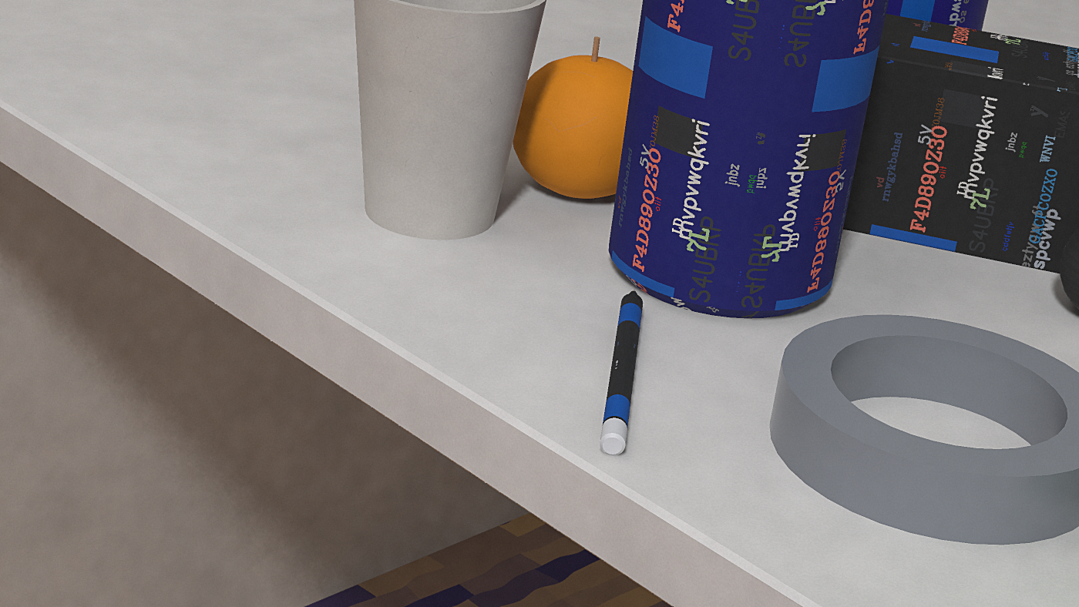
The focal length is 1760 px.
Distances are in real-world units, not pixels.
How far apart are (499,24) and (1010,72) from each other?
8.53 inches

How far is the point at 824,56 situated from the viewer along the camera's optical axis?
1.999ft

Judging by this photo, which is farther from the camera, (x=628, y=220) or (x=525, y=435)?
(x=628, y=220)

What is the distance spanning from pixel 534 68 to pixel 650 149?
27.4 cm

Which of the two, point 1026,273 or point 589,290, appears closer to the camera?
point 589,290

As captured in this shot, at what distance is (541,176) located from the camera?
729 millimetres

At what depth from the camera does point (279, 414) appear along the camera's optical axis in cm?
139.5

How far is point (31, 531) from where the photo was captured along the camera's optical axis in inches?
49.84

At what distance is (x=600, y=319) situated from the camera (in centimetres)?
64.1

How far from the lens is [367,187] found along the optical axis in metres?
0.70

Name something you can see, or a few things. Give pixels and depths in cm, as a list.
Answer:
- pen (622, 376): 58.5 cm

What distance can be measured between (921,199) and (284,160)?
26.9cm

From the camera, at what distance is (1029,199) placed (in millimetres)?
720

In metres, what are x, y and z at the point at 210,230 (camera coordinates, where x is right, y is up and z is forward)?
(-0.126, 0.028, 0.675)

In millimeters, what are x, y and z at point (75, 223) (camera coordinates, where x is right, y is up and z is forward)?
(-314, 55, 1190)

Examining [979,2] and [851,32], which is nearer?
[851,32]

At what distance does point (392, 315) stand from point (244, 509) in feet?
2.70

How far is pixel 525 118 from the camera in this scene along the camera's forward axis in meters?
0.72
